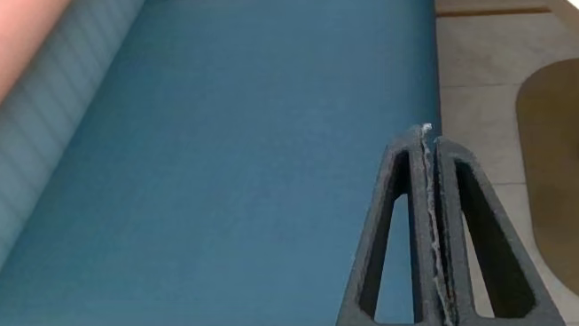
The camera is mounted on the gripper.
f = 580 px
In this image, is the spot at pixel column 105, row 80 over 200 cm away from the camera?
nope
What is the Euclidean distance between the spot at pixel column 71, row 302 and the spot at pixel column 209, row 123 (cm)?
27.7
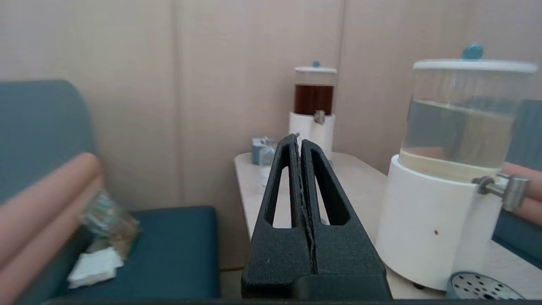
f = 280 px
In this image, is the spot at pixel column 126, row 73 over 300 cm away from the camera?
nope
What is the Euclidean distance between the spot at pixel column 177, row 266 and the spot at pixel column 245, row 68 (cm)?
92.9
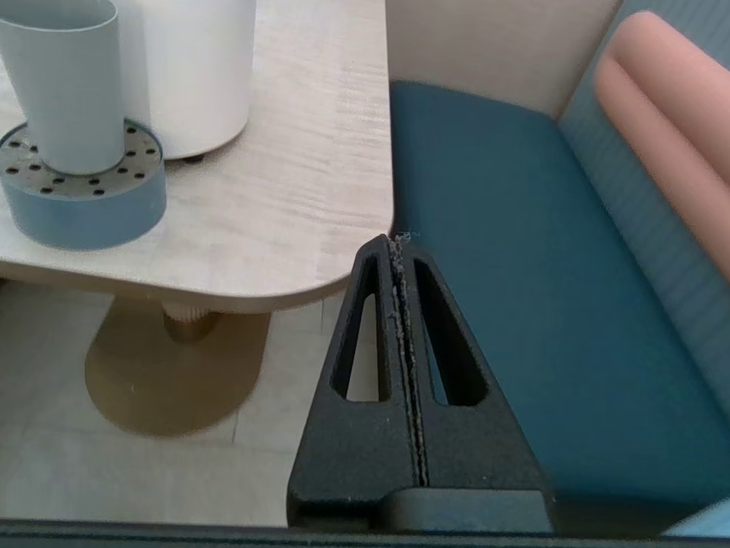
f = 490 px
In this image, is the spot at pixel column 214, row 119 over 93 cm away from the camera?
nope
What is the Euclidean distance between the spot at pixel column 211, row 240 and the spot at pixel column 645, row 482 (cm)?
67.2
